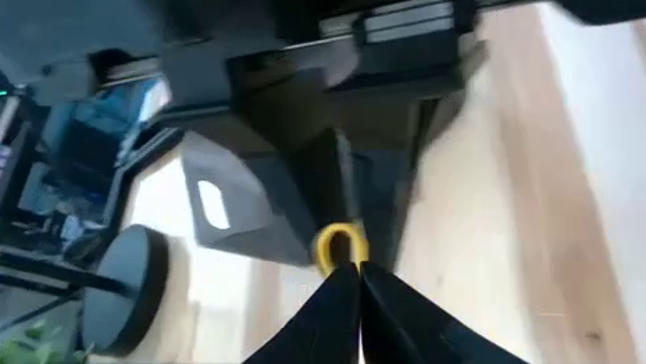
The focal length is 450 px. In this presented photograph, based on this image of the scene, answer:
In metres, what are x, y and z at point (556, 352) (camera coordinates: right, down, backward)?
(0.101, 0.074, -0.191)

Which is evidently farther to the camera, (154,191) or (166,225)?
(154,191)

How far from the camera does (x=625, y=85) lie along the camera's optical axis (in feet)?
0.714

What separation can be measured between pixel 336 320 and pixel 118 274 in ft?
1.654

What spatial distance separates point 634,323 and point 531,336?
0.135ft

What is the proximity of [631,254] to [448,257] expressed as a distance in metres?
0.087

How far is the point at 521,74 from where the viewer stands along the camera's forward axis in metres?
0.264

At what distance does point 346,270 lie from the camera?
10.0 centimetres

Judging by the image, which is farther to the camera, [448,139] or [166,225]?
[166,225]

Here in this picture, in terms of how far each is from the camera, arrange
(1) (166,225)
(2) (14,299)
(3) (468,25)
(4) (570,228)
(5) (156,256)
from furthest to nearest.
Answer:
(2) (14,299), (1) (166,225), (5) (156,256), (4) (570,228), (3) (468,25)

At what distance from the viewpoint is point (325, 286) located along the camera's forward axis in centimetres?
8.9

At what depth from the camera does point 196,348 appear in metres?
0.390

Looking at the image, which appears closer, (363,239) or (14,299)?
(363,239)

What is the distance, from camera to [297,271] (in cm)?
33.4

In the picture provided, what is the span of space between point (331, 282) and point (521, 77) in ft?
0.725

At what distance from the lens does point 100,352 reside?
47.0 cm

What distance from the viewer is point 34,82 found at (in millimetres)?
133

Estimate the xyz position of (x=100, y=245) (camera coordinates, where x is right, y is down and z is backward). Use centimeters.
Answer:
(-30.7, 8.8, -61.4)

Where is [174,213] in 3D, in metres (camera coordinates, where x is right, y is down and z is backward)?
(-0.178, 0.038, -0.536)

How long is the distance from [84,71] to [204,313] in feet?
1.033

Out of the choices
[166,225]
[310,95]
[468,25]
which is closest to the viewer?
[468,25]

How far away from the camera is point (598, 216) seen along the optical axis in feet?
0.663
